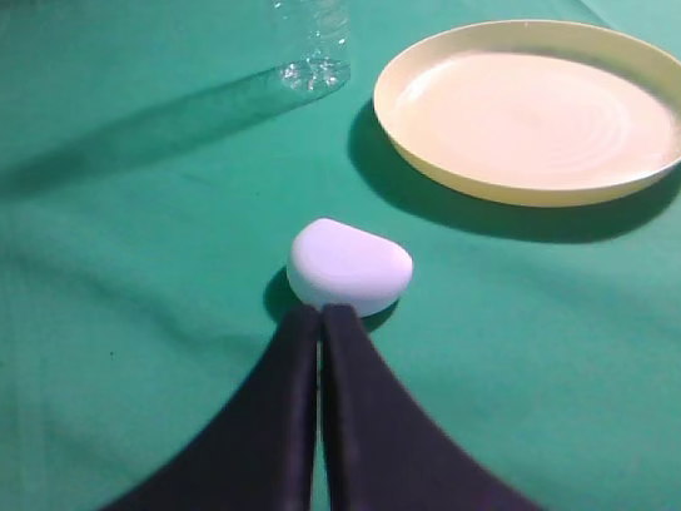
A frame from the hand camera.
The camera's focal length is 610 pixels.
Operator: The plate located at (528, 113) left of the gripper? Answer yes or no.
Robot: No.
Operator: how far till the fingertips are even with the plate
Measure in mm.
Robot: 271 mm.
